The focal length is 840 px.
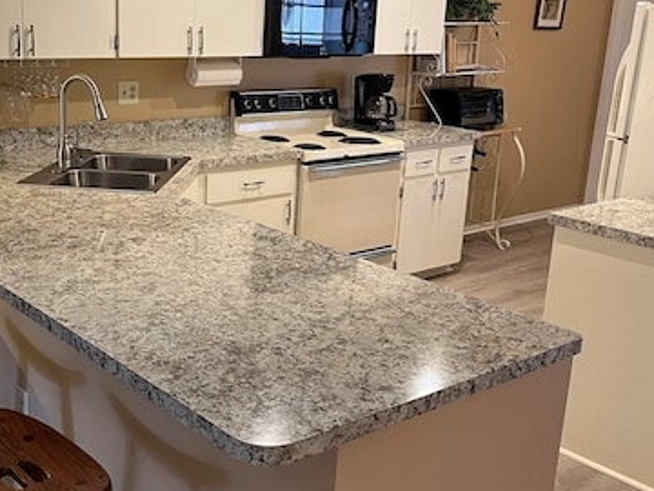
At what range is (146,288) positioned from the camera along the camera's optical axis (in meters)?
2.03

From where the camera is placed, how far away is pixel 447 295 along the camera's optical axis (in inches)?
84.0

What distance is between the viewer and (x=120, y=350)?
65.5 inches

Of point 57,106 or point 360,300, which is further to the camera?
point 57,106

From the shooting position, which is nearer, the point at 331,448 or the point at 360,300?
the point at 331,448

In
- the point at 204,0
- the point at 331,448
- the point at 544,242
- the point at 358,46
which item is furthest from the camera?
the point at 544,242

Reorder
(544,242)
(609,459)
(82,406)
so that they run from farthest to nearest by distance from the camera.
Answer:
(544,242)
(609,459)
(82,406)

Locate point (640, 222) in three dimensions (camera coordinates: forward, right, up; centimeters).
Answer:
(320, 112, 8)

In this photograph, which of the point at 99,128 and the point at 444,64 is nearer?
the point at 99,128

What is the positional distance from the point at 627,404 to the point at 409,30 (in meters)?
2.67

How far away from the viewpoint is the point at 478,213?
251 inches

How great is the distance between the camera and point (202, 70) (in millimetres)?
4270

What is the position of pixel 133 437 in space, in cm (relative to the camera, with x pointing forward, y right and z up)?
(206, -48, -48)

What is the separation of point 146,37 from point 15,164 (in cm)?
86

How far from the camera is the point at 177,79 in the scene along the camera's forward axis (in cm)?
431

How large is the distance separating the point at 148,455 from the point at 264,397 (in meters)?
0.65

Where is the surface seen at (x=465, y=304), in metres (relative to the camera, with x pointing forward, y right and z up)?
(2.07, 0.33, -0.14)

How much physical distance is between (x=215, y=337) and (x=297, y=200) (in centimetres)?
260

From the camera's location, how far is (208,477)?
186 centimetres

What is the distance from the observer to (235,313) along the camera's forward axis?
6.27ft

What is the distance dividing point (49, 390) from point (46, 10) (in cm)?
181

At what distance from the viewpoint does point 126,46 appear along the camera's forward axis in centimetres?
374

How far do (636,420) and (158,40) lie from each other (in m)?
2.56
